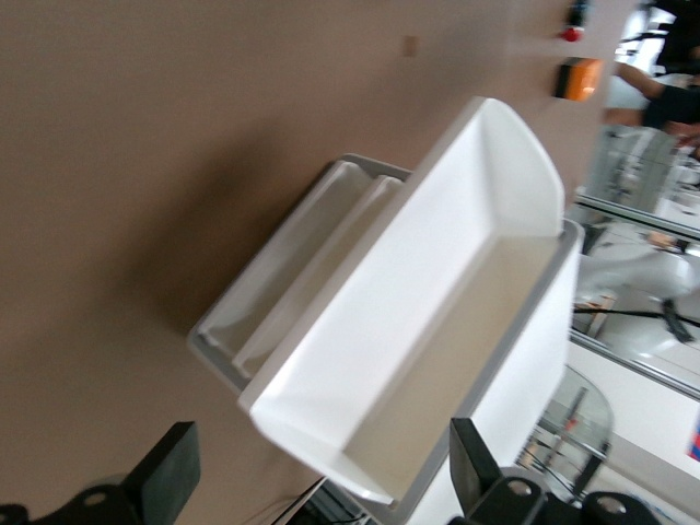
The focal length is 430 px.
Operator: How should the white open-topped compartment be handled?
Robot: It should be moved gently by its rim or front edge, while the grey-edged unit is kept steady.
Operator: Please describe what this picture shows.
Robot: The picture shows a white open-topped compartment in a grey-edged unit on a tan surface, with black gripper fingers at the lower edge, a small orange and black object near the top, and a cluttered room in the background.
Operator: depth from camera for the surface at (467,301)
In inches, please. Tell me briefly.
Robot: Looks like 15.4 in.
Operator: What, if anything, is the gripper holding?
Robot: It appears to hold nothing.
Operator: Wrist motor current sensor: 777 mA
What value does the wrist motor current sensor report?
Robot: The wrist motor current sensor reports 777 mA.
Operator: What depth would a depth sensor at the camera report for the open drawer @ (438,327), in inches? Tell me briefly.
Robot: 15.0 in from the camera.
